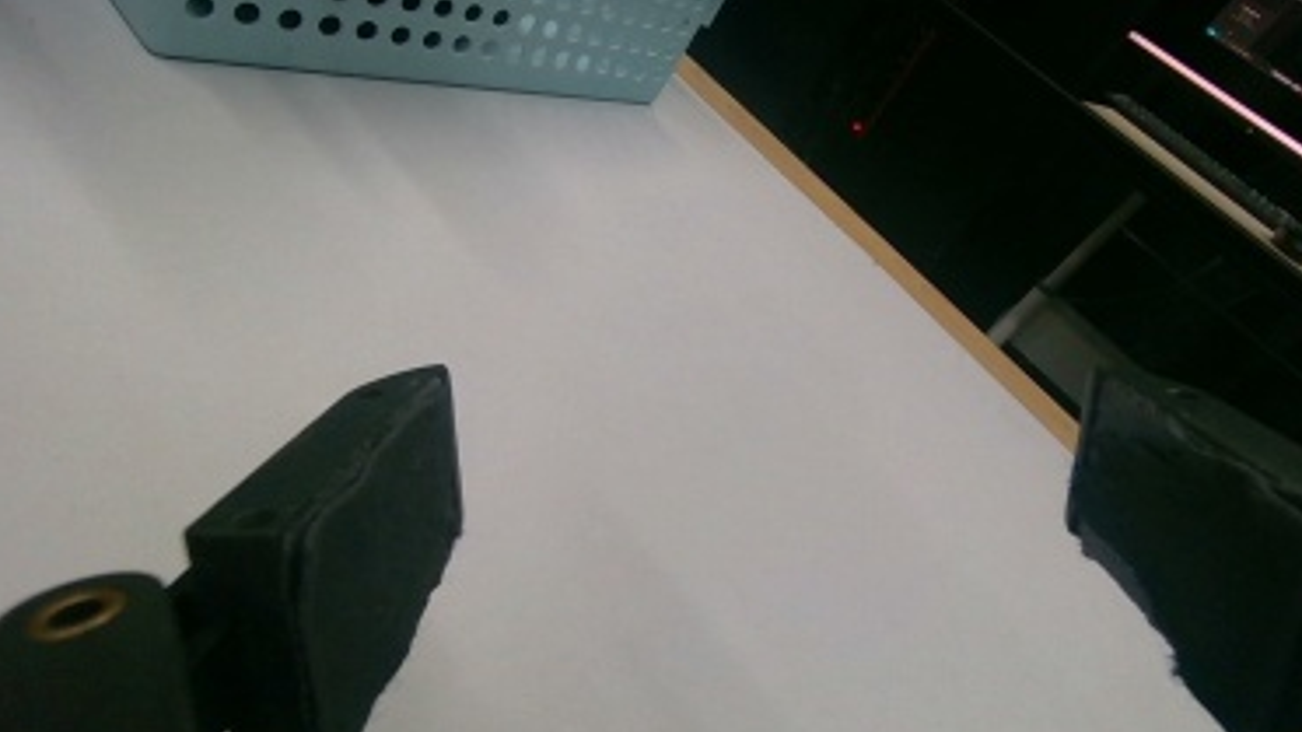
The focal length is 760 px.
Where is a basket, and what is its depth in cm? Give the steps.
Position in the image: (547, 12)
Edge pixels: (127, 17), (712, 17)
Apparent size = 712 - 127 = 585 px
Physical size ≈ 27.1 cm
Depth = focal length × physical size / apparent size = 760 × 27.1 / 585 = 35.2 cm
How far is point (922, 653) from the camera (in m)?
0.254
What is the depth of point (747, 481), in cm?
26.8
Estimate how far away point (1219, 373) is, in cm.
148.3
